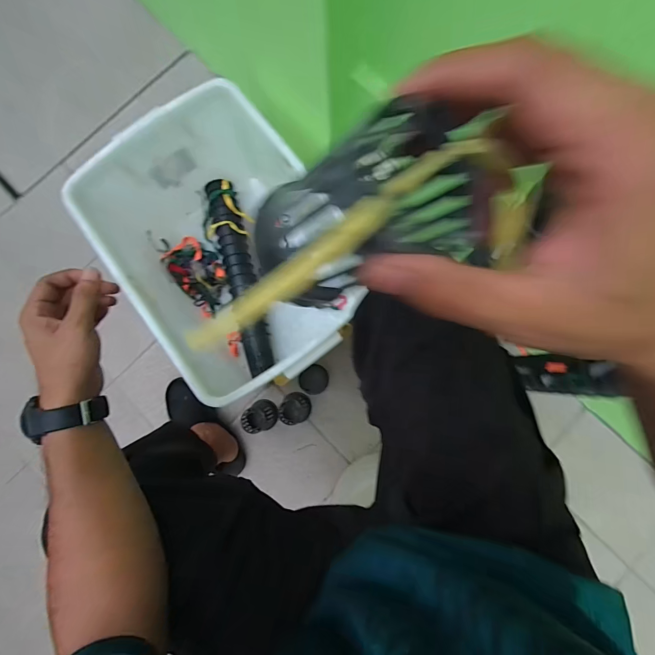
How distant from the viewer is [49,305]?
12.79 inches

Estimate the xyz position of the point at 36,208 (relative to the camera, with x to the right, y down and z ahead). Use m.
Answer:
(-0.717, -0.293, 0.819)

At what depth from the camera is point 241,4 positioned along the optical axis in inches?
48.56

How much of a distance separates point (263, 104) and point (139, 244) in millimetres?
1078

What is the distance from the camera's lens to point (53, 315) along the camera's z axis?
321 millimetres

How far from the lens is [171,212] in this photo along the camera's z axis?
77.7 cm

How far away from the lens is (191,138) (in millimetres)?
686

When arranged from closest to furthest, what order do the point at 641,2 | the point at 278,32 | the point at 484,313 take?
the point at 484,313 < the point at 641,2 < the point at 278,32

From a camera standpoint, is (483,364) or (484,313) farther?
(483,364)

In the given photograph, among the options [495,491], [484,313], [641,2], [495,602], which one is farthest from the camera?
[641,2]

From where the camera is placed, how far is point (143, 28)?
1040mm

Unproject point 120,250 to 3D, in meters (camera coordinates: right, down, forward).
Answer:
(-0.434, -0.162, 0.696)

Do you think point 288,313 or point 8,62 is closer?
point 288,313

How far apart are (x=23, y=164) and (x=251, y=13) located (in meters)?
0.986

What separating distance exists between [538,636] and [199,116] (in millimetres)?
838

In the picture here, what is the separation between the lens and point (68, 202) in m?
0.557

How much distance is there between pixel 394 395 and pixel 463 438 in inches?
3.24

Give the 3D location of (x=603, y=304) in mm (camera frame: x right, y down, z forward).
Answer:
(94, -8, 113)

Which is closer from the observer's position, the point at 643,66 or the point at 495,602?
the point at 495,602

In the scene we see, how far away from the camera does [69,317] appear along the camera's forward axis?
0.299m

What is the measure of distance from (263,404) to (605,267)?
0.725m

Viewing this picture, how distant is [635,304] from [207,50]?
1647 millimetres

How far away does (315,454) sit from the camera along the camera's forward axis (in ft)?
2.578
